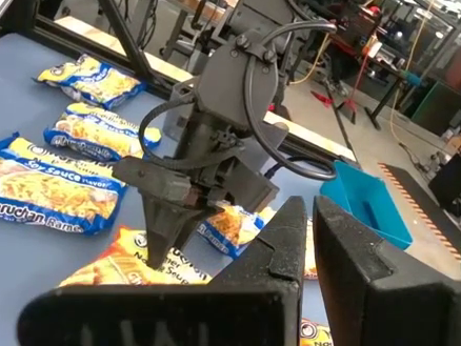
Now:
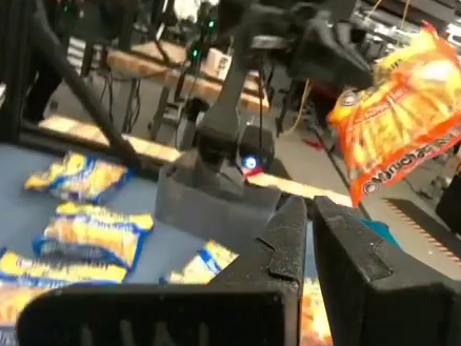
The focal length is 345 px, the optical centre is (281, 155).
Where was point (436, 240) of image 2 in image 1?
[423, 211]
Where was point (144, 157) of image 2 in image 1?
[158, 73]
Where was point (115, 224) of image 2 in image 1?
[124, 130]
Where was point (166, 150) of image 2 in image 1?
[180, 72]
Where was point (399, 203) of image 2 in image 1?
[395, 171]
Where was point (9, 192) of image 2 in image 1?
[21, 82]
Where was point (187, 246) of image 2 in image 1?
hidden
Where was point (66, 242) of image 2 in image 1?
[76, 138]
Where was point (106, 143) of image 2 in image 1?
[122, 52]
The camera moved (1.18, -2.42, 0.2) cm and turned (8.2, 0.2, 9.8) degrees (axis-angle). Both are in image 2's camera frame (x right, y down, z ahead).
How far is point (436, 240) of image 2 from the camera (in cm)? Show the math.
Match in image 1: (423, 211)
Lens distortion: small
With the camera's turn undone = (423, 211) rotated by (-8.2, -0.2, -9.8) degrees = (438, 237)
Disparity in y = 237 - 240 = -3 px, too small to triangulate
Estimated depth ≈ 296.0 cm
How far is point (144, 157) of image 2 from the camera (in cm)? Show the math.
Match in image 1: (158, 73)
Lens distortion: small
With the camera's turn undone = (158, 73) rotated by (-8.2, -0.2, -9.8) degrees = (151, 145)
Disparity in y = 145 - 157 = -12 px
Pixels from centre = 145 - 155 = -10 px
Depth = (focal length * move down - pixels from centre * move ahead) / disparity = (345 * (-2.42) - (-10) * 0.2) / (-12) = (-834.9 - (-2)) / (-12) = -832.9 / (-12) = 69.4 cm
